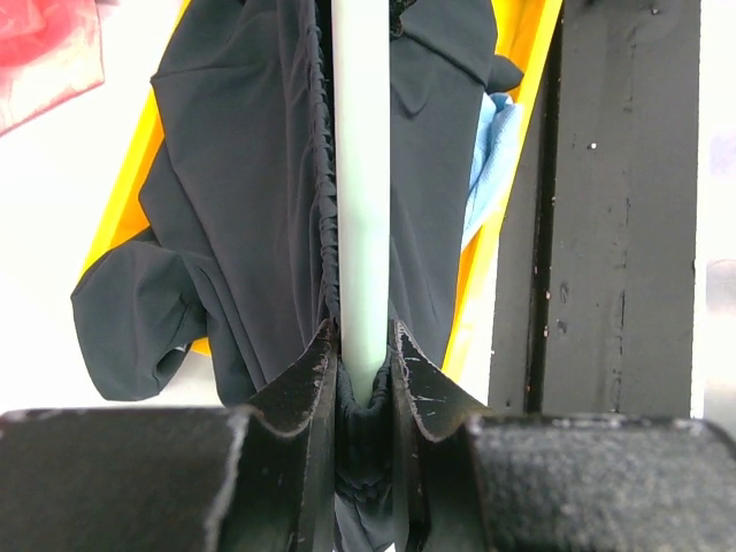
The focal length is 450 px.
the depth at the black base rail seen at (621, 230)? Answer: 358 mm
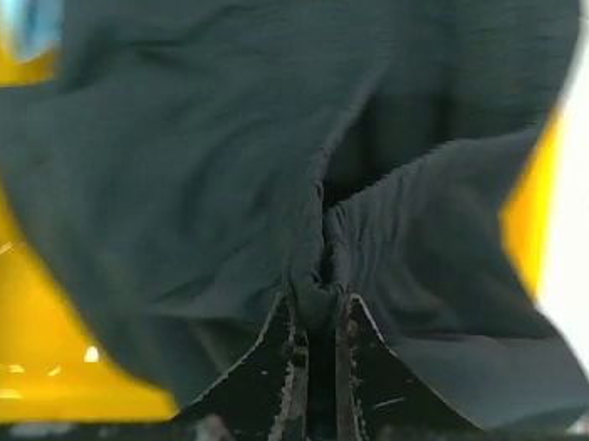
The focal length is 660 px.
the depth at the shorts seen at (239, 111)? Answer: 199 mm
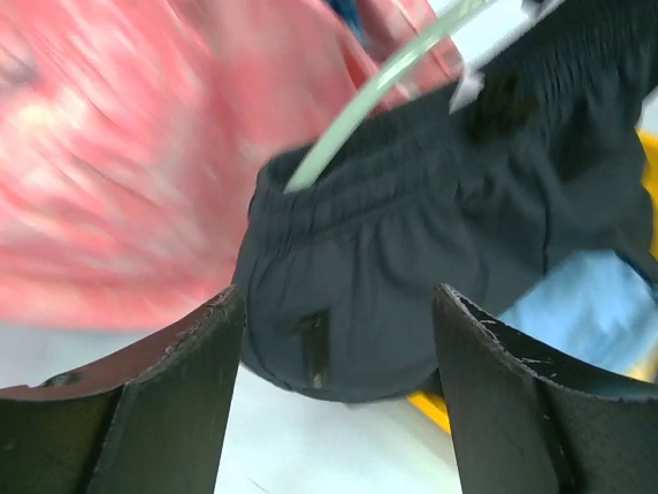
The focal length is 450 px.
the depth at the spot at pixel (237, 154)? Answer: 429 mm
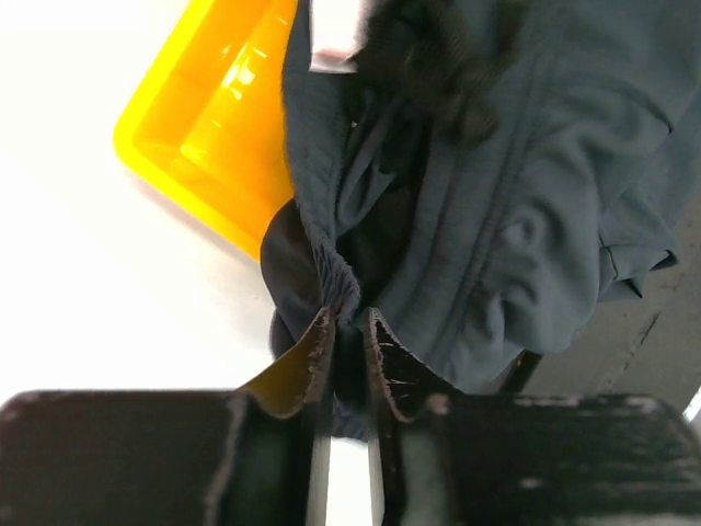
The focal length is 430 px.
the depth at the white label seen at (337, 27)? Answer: 197 mm
